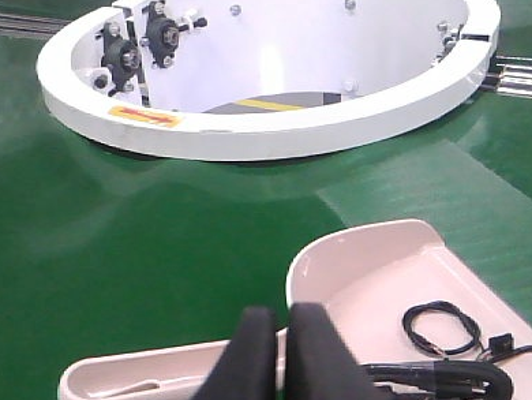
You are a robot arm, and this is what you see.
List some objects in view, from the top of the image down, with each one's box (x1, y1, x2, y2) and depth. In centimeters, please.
- black metal part: [145, 0, 207, 68], 105.7 cm
- black metal part: [101, 23, 141, 96], 96.8 cm
- black cable: [402, 300, 482, 358], 44.4 cm

